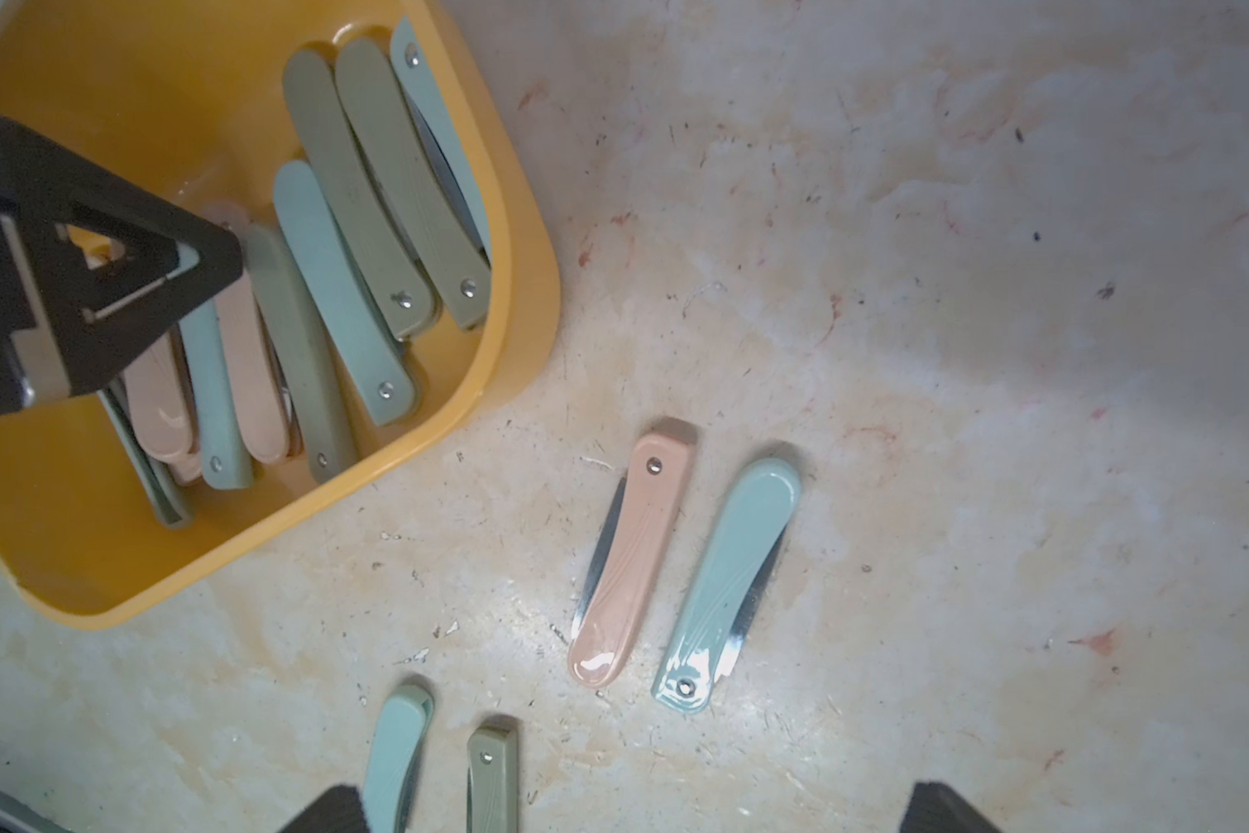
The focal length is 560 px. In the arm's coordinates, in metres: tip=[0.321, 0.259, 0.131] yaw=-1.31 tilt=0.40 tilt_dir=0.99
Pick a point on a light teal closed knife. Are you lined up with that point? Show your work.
Light teal closed knife: at (730, 580)
Where the gripper would land: (726, 575)
Gap right in the picture: about 0.002 m
Gap up in the picture: about -0.001 m
Picture right, in the arm's axes = (cos(yaw), sin(yaw)) = (cos(-1.31), sin(-1.31)) = (0.258, -0.966)
Picture up, in the arm's axes = (-sin(yaw), cos(yaw)) = (0.966, 0.258)
Move = gap right * picture right + gap up * picture up = 0.002 * (0.258, -0.966) + (-0.001) * (0.966, 0.258) = (0.000, -0.002) m
New position = tip + move = (0.321, 0.259) + (0.000, -0.002) = (0.321, 0.257) m
Distance to move = sqrt(0.000^2 + (-0.002)^2) = 0.002 m
Lined up (within 0.02 m)? 0.002 < 0.02, so yes
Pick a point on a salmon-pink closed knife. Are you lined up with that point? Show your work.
Salmon-pink closed knife: at (631, 555)
Where the gripper would land: (726, 575)
Gap right in the picture: about -0.035 m
Gap up in the picture: about 0.004 m
Picture right, in the arm's axes = (cos(yaw), sin(yaw)) = (cos(-1.31), sin(-1.31)) = (0.258, -0.966)
Picture up, in the arm's axes = (-sin(yaw), cos(yaw)) = (0.966, 0.258)
Move = gap right * picture right + gap up * picture up = -0.035 * (0.258, -0.966) + 0.004 * (0.966, 0.258) = (-0.005, 0.035) m
New position = tip + move = (0.321, 0.259) + (-0.005, 0.035) = (0.316, 0.294) m
Distance to move = sqrt((-0.005)^2 + 0.035^2) = 0.035 m
Lined up (within 0.02 m)? 0.035 >= 0.02, so no
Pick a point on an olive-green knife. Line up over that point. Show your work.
Olive-green knife: at (490, 820)
Where the gripper would land: (726, 575)
Gap right in the picture: about -0.100 m
Gap up in the picture: about -0.116 m
Picture right, in the arm's axes = (cos(yaw), sin(yaw)) = (cos(-1.31), sin(-1.31)) = (0.258, -0.966)
Picture up, in the arm's axes = (-sin(yaw), cos(yaw)) = (0.966, 0.258)
Move = gap right * picture right + gap up * picture up = -0.100 * (0.258, -0.966) + (-0.116) * (0.966, 0.258) = (-0.138, 0.067) m
New position = tip + move = (0.321, 0.259) + (-0.138, 0.067) = (0.183, 0.326) m
Distance to move = sqrt((-0.138)^2 + 0.067^2) = 0.153 m
Lined up to begin with (within 0.02 m)? 0.153 >= 0.02, so no
